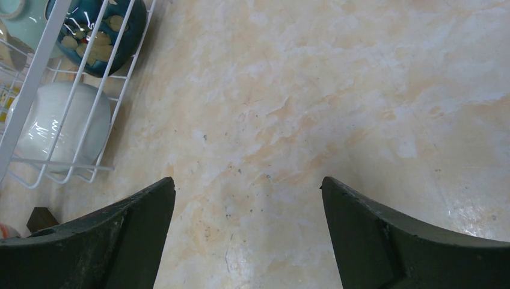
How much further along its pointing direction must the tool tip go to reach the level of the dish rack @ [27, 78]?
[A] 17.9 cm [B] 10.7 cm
[B] 10.7 cm
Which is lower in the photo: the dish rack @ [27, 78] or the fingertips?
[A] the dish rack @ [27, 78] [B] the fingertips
[B] the fingertips
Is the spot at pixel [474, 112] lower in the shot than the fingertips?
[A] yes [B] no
[B] no
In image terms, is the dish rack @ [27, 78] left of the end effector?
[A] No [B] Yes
[B] Yes
